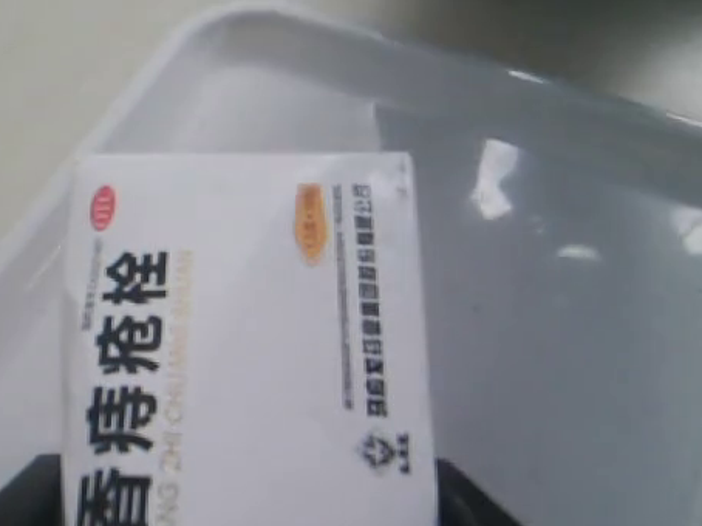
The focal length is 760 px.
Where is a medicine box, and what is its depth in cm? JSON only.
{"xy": [246, 420], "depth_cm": 10.1}
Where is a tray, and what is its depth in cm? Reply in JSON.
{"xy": [554, 311], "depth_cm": 19.4}
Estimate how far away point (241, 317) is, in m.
0.106
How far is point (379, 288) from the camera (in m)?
0.108
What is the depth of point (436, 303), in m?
0.198
